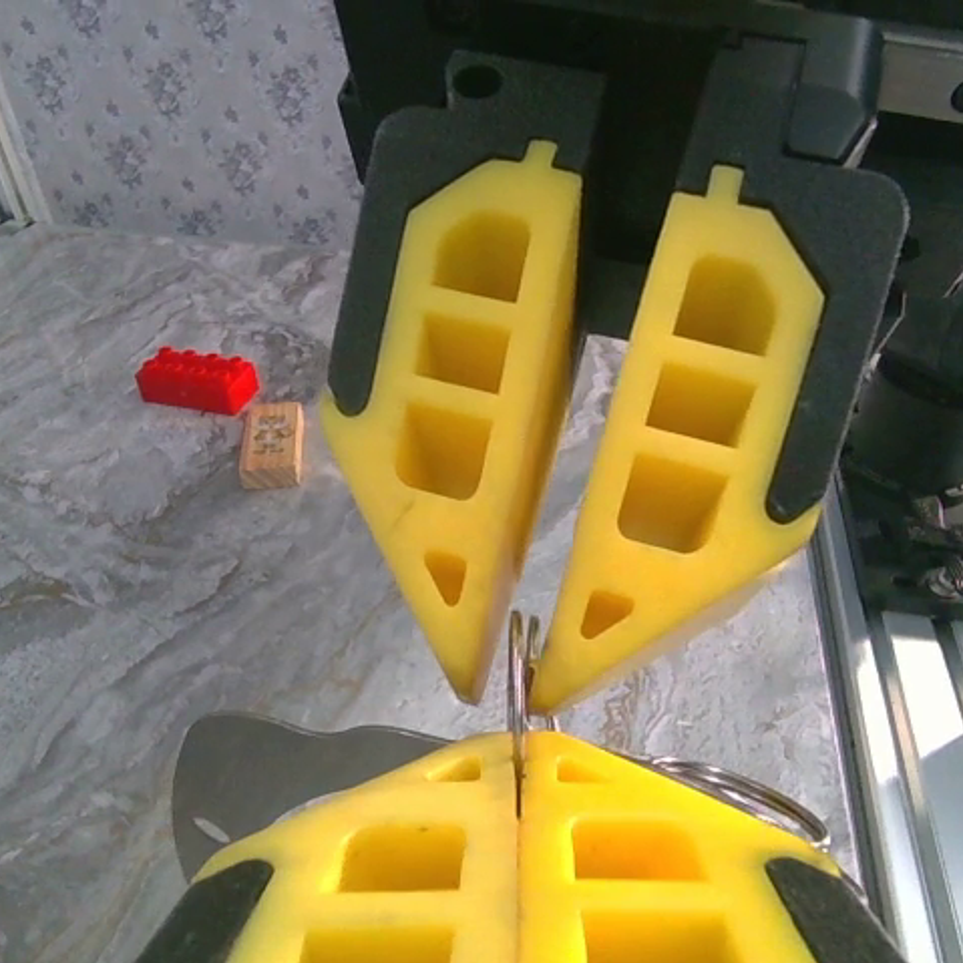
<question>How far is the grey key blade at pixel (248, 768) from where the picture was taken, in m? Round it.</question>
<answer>~0.29 meters</answer>
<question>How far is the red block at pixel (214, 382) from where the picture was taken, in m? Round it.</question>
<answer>~0.46 meters</answer>
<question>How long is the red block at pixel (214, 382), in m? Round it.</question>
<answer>~0.07 meters</answer>
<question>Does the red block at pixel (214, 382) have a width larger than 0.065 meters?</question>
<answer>No</answer>
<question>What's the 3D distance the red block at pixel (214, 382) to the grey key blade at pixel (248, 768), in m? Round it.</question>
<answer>~0.25 meters</answer>
